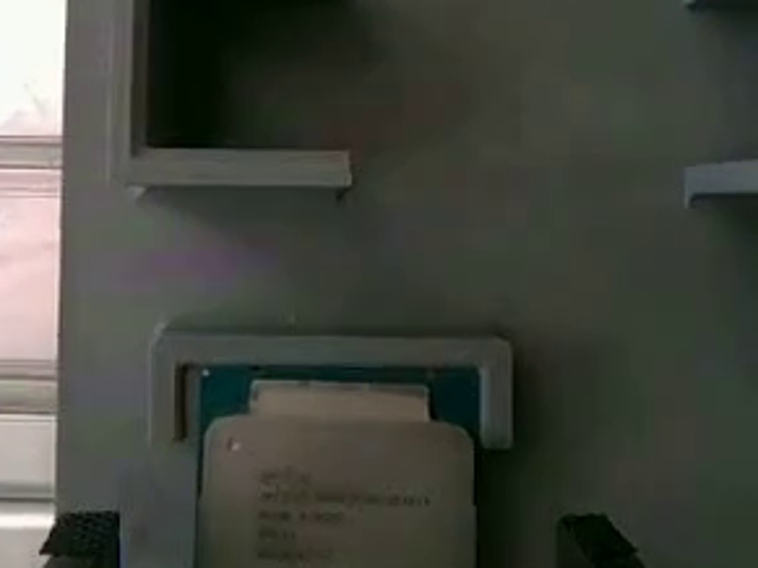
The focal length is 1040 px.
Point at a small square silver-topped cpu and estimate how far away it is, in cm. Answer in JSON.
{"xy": [334, 522], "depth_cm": 16.0}
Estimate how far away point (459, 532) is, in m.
0.161
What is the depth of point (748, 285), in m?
0.178
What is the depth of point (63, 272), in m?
0.178
